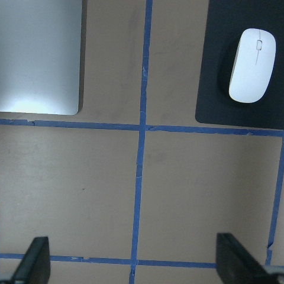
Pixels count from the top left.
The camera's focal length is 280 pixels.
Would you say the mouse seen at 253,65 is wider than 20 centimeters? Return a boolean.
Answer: false
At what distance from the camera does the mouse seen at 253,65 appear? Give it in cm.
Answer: 41.5 centimeters
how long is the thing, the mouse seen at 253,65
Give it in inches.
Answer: 4.4 inches
